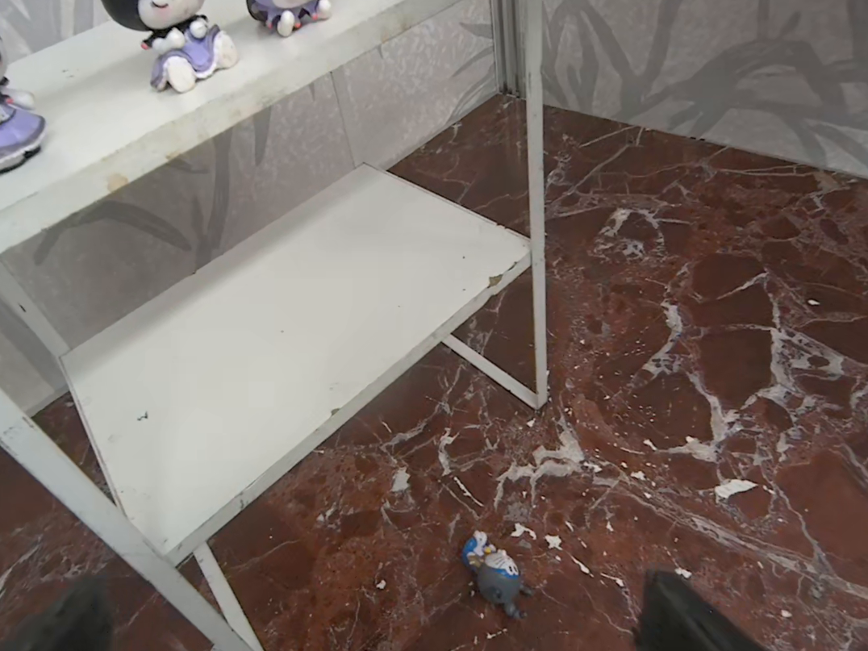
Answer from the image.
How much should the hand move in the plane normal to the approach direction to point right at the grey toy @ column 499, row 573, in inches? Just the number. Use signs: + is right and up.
3.3, -8.8
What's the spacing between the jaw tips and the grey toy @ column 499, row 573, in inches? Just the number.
11.8
